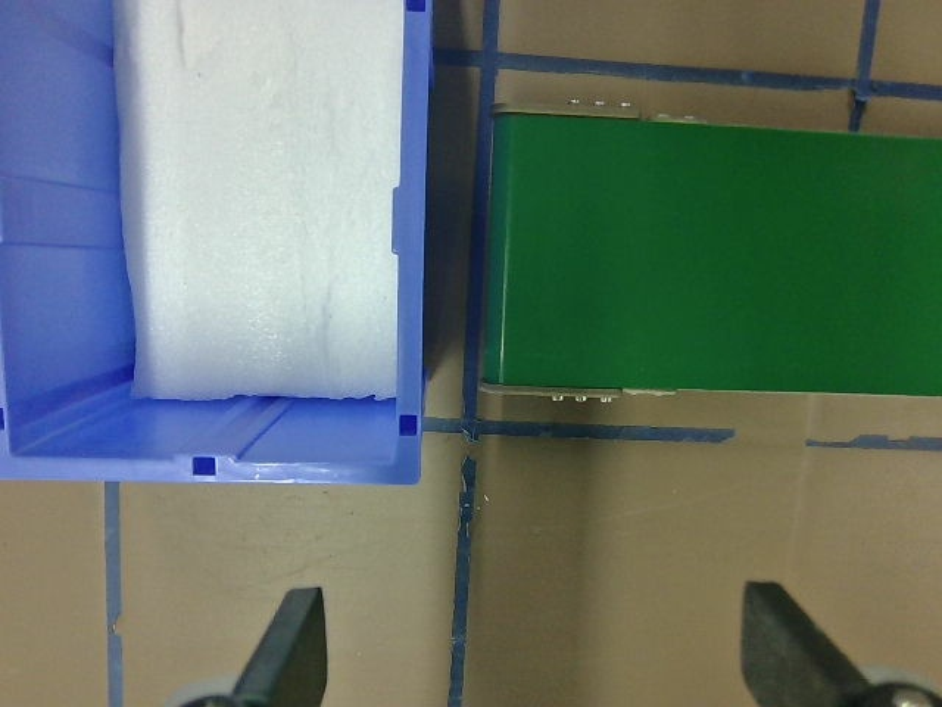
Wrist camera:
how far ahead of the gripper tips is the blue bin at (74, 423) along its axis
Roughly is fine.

Around 8 inches

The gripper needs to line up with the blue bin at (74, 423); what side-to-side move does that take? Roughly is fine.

9 inches left

